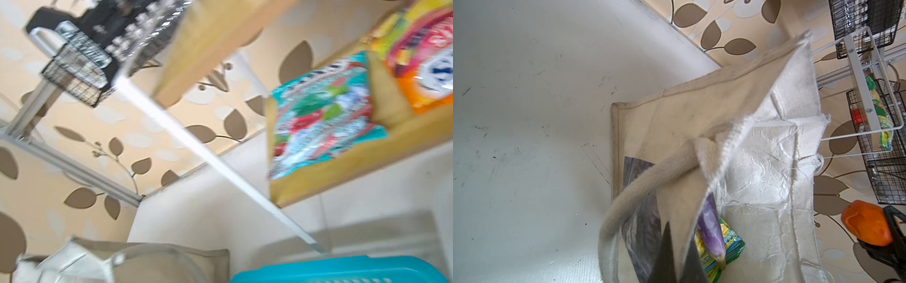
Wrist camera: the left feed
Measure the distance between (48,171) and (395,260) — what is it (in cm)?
96.3

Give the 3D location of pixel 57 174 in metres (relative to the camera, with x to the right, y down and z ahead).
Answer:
(-0.540, 0.105, 0.875)

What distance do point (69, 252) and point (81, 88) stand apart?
0.276m

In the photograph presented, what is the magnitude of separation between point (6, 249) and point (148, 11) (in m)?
0.717

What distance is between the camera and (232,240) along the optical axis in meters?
0.529

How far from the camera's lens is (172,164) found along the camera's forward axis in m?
0.858

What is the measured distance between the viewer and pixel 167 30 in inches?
15.15

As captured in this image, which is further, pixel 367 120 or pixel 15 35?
pixel 15 35

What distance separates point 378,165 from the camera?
225 millimetres

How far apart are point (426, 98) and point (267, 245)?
34.7 centimetres

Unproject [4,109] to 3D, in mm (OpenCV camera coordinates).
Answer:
(-604, -78, 771)

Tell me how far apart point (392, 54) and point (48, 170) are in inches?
38.01

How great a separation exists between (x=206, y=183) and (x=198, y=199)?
0.158 ft

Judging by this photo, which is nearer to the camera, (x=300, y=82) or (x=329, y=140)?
(x=329, y=140)

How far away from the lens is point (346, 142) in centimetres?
23.2

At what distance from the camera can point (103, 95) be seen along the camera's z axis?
1.606ft

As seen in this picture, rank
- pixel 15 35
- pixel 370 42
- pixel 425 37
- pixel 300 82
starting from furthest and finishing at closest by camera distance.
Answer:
pixel 15 35 > pixel 300 82 > pixel 370 42 > pixel 425 37

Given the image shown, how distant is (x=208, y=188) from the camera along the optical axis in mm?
704

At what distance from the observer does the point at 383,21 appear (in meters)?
0.284

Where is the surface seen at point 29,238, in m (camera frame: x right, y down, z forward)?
(-0.543, 0.258, 0.749)

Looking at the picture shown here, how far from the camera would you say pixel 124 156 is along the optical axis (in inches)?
33.67

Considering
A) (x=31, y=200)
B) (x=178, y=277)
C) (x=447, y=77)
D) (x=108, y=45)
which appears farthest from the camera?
(x=31, y=200)

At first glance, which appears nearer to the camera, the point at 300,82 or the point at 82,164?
the point at 300,82
